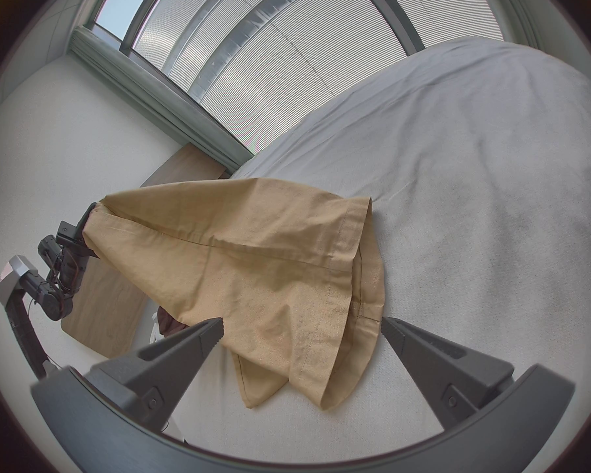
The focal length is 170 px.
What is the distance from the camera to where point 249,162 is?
1.144 meters

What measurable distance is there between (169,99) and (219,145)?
0.534 m

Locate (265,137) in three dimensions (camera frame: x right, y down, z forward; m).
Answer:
(-0.238, -0.777, 1.205)

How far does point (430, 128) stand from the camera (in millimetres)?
191

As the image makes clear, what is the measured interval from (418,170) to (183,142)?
1613 mm

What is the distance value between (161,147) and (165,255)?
1.401 m

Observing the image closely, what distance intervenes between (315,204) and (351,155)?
0.196 metres

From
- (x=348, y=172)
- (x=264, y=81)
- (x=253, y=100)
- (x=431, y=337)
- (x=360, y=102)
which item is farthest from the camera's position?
(x=253, y=100)

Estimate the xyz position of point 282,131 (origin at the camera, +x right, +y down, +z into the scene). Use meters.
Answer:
(-0.106, -0.792, 1.156)

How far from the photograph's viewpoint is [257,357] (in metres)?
0.144

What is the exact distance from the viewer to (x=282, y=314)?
0.157 m

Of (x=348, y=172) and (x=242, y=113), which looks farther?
(x=242, y=113)

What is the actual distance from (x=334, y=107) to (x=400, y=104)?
428 millimetres

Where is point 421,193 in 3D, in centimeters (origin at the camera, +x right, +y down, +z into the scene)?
(14.1, -4.8, 15.8)

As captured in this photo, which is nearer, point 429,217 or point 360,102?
point 429,217

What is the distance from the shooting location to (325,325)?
131 millimetres

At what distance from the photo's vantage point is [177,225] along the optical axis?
0.746ft

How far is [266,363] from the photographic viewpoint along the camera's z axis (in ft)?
0.457

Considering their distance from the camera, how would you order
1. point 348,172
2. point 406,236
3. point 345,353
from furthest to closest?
1. point 348,172
2. point 406,236
3. point 345,353

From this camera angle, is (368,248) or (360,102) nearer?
(368,248)

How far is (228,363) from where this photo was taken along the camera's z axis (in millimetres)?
226

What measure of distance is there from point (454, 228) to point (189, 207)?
324 millimetres

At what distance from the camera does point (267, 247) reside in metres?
0.177
